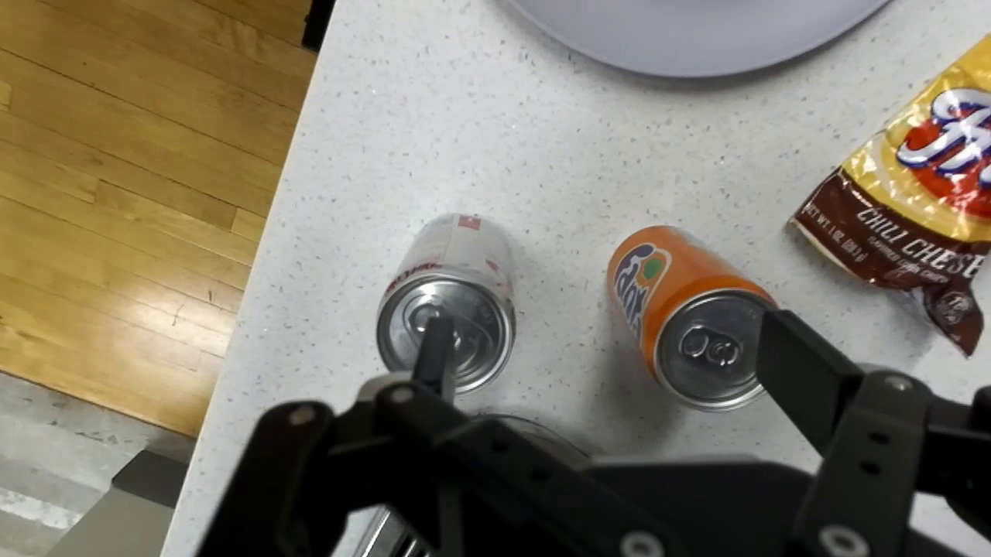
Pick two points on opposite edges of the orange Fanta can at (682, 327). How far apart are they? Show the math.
Physical size ≈ 5.7 cm
Edge pixels: (649, 373), (728, 265)
Size in pixels = √((728 - 649)² + (373 - 265)²) = 134 px
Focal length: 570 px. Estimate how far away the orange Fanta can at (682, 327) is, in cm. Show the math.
Depth = focal length · physical size / size in pixels = 570 · 5.7 / 134 = 24.2 cm
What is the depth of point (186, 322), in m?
1.273
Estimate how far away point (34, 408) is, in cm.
133.1
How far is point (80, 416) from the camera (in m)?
1.339
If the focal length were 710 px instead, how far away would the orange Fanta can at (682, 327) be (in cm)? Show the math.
Depth = focal length · physical size / size in pixels = 710 · 5.7 / 134 = 30.2 cm
